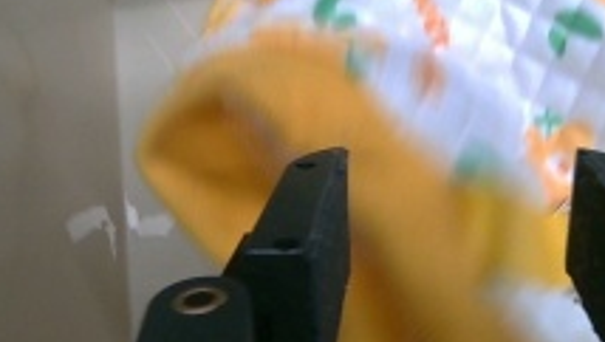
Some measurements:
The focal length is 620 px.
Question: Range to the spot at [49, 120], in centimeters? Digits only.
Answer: 15.8

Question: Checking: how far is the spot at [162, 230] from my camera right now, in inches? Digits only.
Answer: 7.4

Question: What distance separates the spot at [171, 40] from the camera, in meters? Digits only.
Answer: 0.209

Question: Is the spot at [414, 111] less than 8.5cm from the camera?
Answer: no

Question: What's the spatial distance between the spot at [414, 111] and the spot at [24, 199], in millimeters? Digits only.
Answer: 87

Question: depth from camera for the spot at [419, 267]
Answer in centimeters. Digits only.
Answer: 12.0

